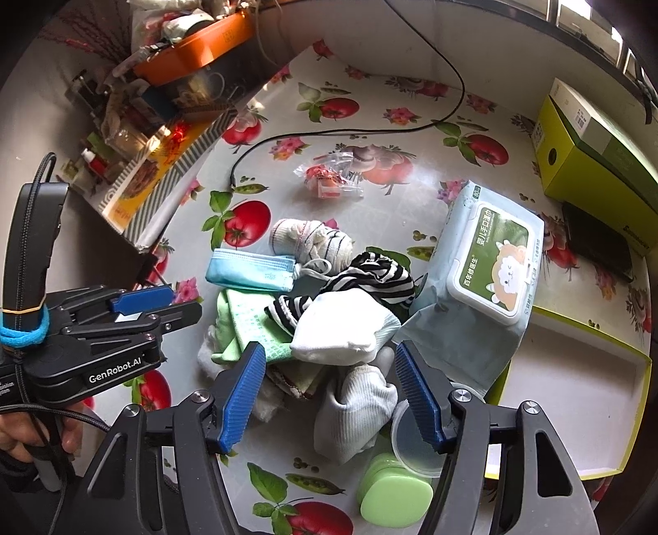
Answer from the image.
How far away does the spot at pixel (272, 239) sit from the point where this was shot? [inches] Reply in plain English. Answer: The estimated depth of the spot at pixel (272, 239) from the camera is 9.3in.
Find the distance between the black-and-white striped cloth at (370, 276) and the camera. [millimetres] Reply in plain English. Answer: The estimated depth of the black-and-white striped cloth at (370, 276) from the camera is 204mm.
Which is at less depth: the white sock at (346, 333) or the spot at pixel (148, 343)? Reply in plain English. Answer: Weighing the white sock at (346, 333) against the spot at pixel (148, 343) for camera distance, the nearer is the spot at pixel (148, 343).
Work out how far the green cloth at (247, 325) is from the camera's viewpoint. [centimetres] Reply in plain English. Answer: Relative to the camera, the green cloth at (247, 325) sits at a depth of 19.3cm.
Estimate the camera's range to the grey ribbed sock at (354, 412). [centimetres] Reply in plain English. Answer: The distance from the camera to the grey ribbed sock at (354, 412) is 15.6cm.
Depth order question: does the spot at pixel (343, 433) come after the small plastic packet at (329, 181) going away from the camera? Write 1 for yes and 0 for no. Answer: 0
